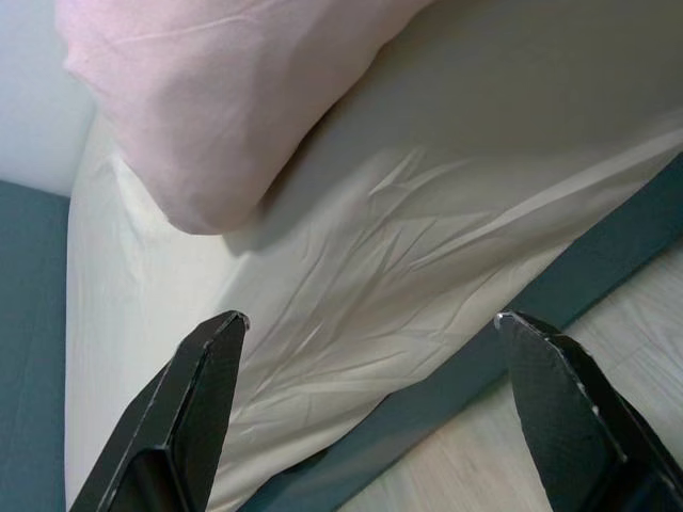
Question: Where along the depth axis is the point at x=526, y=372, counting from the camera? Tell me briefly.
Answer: That's 9.7 centimetres.

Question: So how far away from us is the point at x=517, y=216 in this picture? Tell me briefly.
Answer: Around 29.3 centimetres.

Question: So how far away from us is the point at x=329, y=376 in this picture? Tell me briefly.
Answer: Roughly 37.3 centimetres.

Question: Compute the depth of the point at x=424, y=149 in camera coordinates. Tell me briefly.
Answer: Estimated at 24.6 centimetres.

